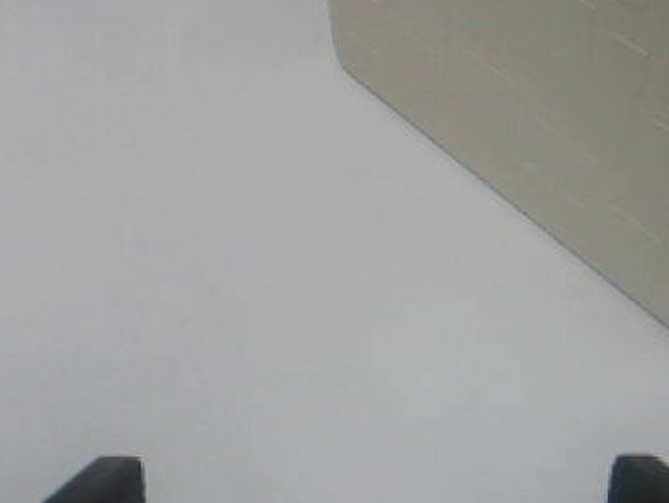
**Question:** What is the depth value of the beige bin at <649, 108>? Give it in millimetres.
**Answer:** 353 mm.

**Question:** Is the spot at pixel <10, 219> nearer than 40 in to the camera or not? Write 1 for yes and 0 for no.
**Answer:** 1

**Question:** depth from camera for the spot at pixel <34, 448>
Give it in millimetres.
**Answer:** Depth: 401 mm.

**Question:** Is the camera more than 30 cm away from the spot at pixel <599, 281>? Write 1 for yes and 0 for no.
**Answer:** 1

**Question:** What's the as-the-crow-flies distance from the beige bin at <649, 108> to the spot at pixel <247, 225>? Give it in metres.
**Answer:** Estimated: 0.215 m.

